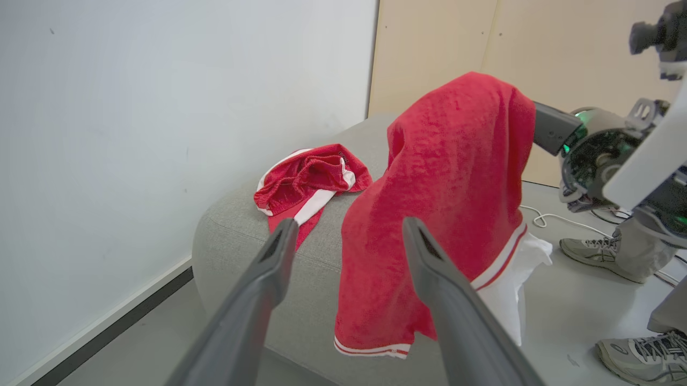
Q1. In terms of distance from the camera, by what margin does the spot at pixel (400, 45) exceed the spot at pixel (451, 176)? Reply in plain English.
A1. From the viewpoint, the spot at pixel (400, 45) is farther than the spot at pixel (451, 176) by approximately 112.8 cm.

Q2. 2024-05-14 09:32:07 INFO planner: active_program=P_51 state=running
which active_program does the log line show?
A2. The active program is P_51.

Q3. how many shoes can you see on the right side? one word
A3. Two

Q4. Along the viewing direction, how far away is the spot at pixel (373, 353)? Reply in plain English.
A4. The distance between the camera and the spot at pixel (373, 353) comes out to 26.0 cm.

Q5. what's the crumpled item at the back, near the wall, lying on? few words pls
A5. A grey upholstered seat or ottoman

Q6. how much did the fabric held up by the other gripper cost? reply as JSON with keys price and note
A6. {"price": null, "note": "can't tell the price from a photo"}

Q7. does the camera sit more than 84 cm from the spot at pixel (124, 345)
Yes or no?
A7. no

